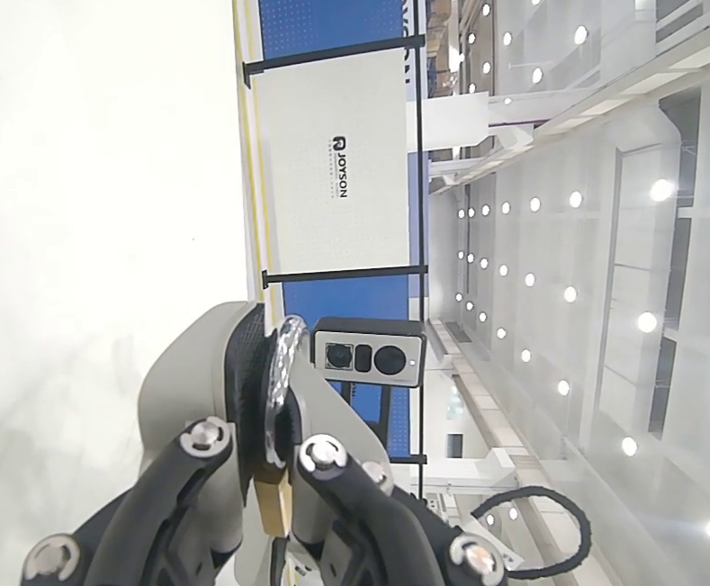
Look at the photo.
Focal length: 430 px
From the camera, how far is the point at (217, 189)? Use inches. 19.3 inches.
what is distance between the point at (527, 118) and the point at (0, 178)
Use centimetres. 849.4 centimetres.
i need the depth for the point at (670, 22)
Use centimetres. 558.9 centimetres.
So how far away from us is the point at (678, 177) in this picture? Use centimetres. 622.5 centimetres.
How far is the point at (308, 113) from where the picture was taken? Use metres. 2.961 metres.
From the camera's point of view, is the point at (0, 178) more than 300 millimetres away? No.
